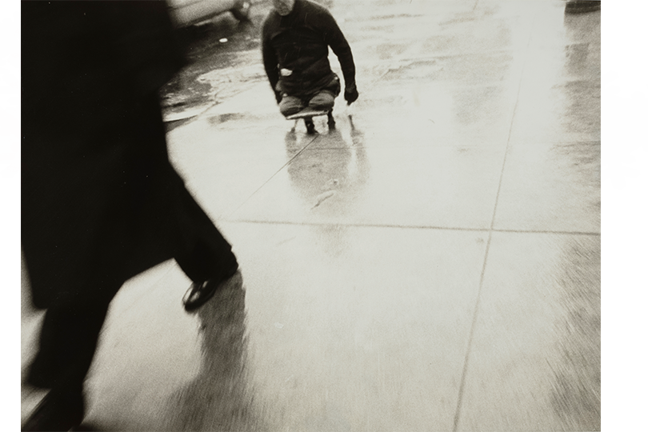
Input: Taking the spot at column 362, row 361 as the closer one, how much farther is the spot at column 370, row 130?
Output: The spot at column 370, row 130 is farther by 1.3 ft.
Input: How far apart are the black dress shoe @ column 205, row 290 and the spot at column 370, row 130 in real space, point to point?
Output: Roughly 2.7 ft in a straight line.
Input: Is it more than 2.5 ft from the camera to the black dress shoe @ column 205, row 290?
Output: Yes
Input: What distance is the spot at column 591, row 1 from the camera at?
Output: 4.9 ft.
Input: depth from camera for the spot at column 21, row 37
Output: That's 5.5 ft.
Input: The spot at column 591, row 1 to the spot at column 21, row 37, how far?
Output: 5.7 ft
